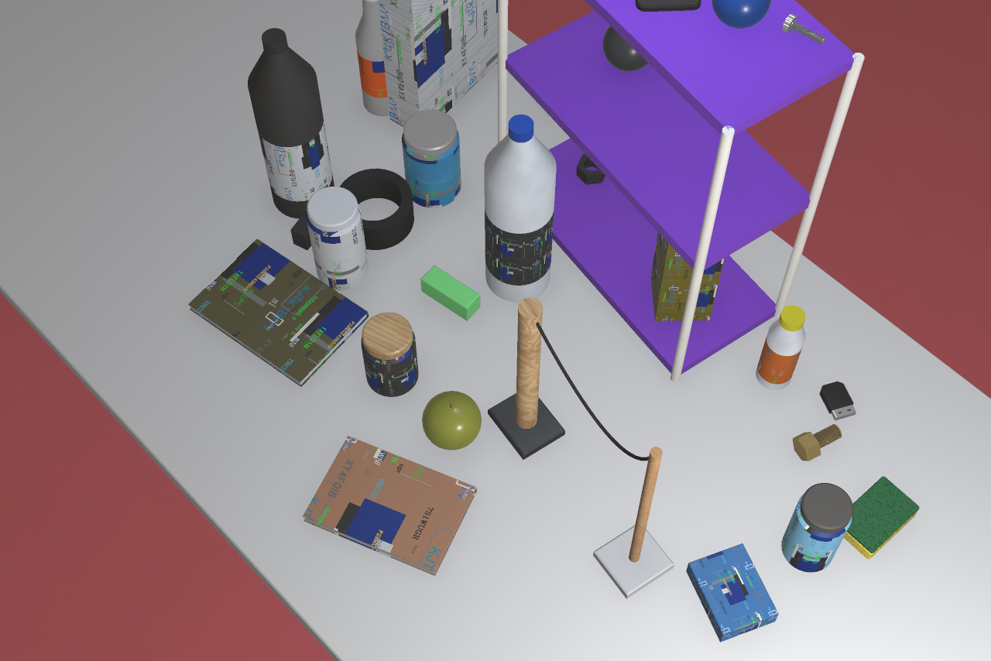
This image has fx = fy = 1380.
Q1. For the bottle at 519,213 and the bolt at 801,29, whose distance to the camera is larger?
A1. That's the bottle.

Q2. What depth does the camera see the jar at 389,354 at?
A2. Around 5.5 feet.

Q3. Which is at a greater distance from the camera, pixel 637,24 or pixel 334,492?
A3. Pixel 334,492 sits farther back.

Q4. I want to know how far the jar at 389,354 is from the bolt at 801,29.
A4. I get 2.0 feet.

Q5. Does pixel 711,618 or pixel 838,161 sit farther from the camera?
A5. That's pixel 838,161.

